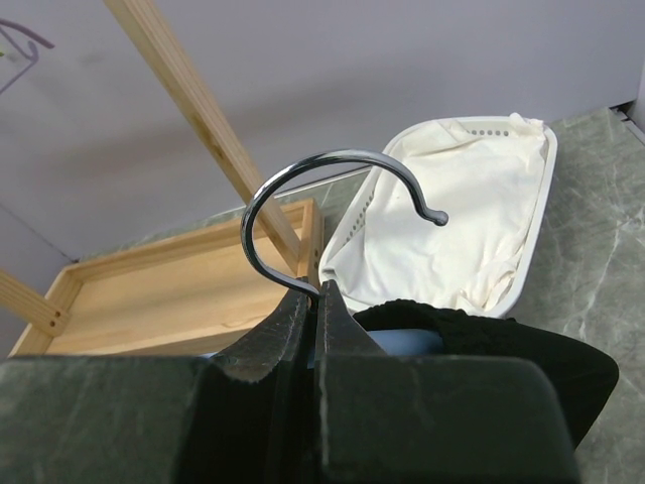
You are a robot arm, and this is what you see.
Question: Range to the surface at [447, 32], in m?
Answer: The surface at [447, 32] sits about 0.589 m away.

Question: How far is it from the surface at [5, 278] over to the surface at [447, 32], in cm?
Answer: About 83.7 cm, straight-line.

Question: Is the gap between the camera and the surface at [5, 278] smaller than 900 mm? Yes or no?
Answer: yes

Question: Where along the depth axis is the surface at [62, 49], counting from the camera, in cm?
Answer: Roughly 60.7 cm.

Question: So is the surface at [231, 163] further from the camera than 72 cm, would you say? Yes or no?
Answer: no

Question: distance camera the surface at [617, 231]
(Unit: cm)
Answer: Close to 48.9 cm.

